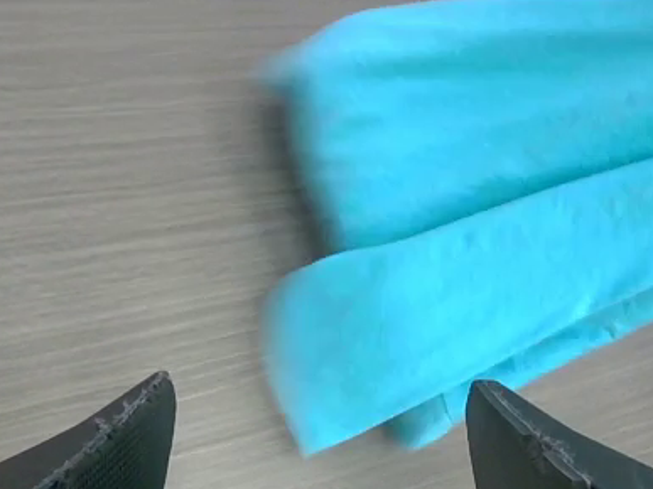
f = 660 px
[request] Which sits in front relative to the camera, point <620, 274> or point <167, 102>? Reply in plain English.
[reply] Point <620, 274> is closer.
[request] What distance is point <48, 279> from the camera at? Reply in plain English.
[reply] Somewhere near 439 mm.
[request] Are the camera and the spot at <559, 221> less than 200 mm apart? Write 1 for yes and 0 for no.
[reply] 0
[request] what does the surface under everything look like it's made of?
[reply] wood or wood-look laminate
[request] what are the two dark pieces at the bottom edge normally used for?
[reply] gripping and picking things up
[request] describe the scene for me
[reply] A folded piece of bright turquoise fabric lies on a grey-brown surface with a wood-like grain, running out of view on the right. Two dark gripper fingers poke in from the bottom of the frame. The left part of the fabric is blurred.
